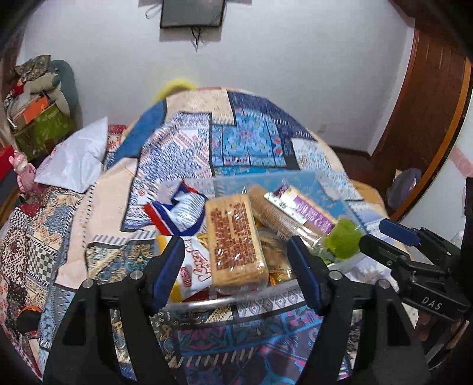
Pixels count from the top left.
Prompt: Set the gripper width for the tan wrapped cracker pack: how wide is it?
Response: Roughly 39 millimeters

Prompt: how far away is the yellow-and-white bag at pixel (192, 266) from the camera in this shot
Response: Roughly 148 millimeters

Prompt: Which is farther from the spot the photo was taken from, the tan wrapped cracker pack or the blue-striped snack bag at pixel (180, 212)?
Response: The blue-striped snack bag

